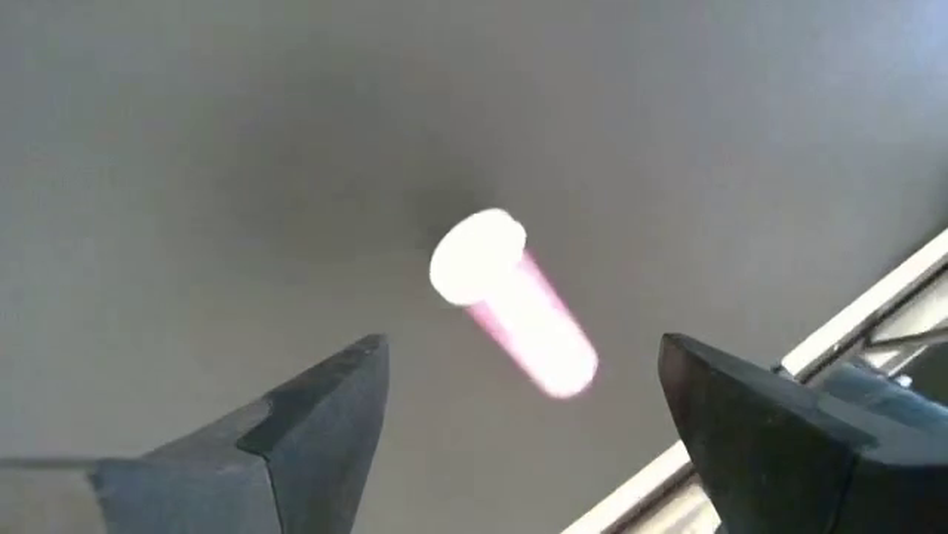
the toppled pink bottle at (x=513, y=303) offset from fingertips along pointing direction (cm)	4
